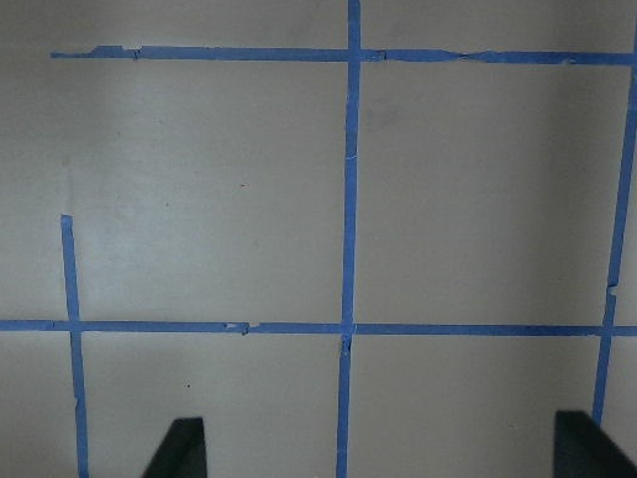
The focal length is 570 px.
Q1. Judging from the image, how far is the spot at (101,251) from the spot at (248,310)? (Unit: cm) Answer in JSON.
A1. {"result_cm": 14.0}

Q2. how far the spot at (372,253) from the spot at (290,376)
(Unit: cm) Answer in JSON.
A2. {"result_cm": 13.8}

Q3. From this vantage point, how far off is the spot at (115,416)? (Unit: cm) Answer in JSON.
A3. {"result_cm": 55.0}

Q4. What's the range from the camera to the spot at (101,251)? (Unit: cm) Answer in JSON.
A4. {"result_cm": 51.4}

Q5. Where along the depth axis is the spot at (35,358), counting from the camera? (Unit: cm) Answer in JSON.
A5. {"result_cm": 53.7}

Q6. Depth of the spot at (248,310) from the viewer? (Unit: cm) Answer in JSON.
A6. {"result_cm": 52.5}

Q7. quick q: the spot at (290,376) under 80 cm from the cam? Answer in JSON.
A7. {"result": true}

